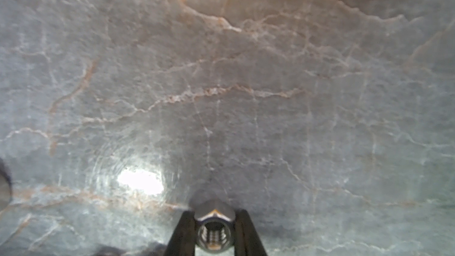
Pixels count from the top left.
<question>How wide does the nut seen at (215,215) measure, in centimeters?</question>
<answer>1.6 cm</answer>
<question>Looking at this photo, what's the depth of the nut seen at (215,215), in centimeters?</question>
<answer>8.9 cm</answer>
